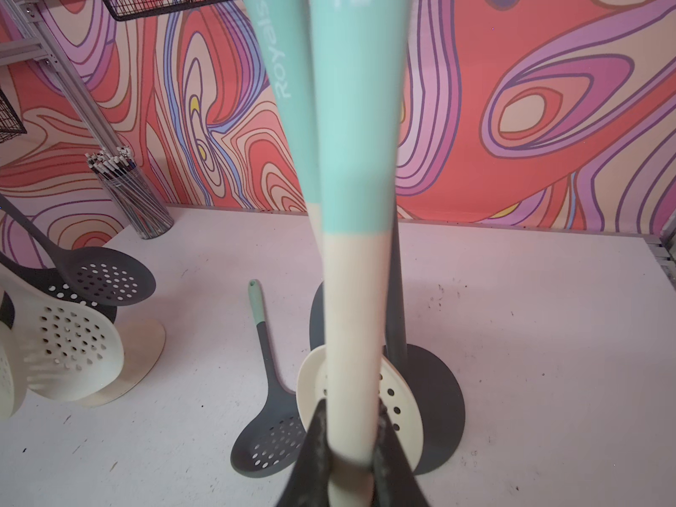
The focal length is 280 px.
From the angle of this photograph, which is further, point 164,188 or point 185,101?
point 164,188

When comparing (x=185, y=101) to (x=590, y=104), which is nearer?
(x=590, y=104)

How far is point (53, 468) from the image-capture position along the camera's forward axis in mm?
368

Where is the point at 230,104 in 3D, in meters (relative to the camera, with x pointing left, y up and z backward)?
(0.226, 0.294, -0.607)

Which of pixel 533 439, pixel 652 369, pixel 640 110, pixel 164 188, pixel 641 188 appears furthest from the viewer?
pixel 164 188

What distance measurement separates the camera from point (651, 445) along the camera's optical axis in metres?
0.275

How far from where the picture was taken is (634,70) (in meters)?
0.362

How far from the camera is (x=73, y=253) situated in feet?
1.218

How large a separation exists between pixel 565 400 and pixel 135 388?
0.572 metres

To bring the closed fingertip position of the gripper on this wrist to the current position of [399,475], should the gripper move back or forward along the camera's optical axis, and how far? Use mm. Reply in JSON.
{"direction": "back", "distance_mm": 33}

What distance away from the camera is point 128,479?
34.4 centimetres

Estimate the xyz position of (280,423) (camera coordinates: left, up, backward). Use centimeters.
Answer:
(6.8, -19.0, -34.5)

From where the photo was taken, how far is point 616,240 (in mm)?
456

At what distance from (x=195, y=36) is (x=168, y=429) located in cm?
62.1

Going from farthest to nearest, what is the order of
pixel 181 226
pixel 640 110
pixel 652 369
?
pixel 181 226 → pixel 640 110 → pixel 652 369

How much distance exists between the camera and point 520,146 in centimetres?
46.3

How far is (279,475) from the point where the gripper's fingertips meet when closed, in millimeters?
295

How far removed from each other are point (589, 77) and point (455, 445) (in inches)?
19.08

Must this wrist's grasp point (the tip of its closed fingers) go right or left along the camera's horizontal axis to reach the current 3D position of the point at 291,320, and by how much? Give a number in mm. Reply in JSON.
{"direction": "left", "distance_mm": 79}

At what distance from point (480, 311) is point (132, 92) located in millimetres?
846

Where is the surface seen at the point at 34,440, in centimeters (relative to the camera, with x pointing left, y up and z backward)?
(41.1, -23.7, -39.9)

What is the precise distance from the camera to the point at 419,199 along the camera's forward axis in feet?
1.929

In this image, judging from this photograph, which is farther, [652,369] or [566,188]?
[566,188]

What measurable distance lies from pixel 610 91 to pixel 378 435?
0.545m

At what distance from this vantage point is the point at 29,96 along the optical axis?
2.060ft

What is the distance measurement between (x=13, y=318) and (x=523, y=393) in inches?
22.71

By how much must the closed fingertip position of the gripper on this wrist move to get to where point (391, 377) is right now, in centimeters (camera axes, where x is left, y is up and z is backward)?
(-3.5, -3.3, -10.9)
